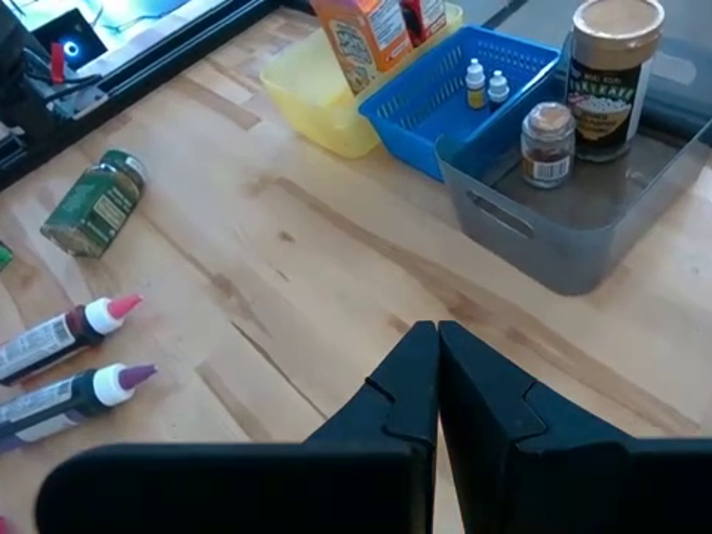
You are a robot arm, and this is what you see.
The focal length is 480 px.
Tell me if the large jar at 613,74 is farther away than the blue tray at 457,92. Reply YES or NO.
NO
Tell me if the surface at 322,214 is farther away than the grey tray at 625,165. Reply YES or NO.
YES
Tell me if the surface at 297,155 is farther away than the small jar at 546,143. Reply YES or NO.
YES
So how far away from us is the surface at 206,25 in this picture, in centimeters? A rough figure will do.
Around 71 centimeters.
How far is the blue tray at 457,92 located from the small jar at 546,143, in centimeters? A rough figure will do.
The distance is about 17 centimeters.
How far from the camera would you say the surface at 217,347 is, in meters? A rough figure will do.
It's roughly 0.39 meters from the lens.
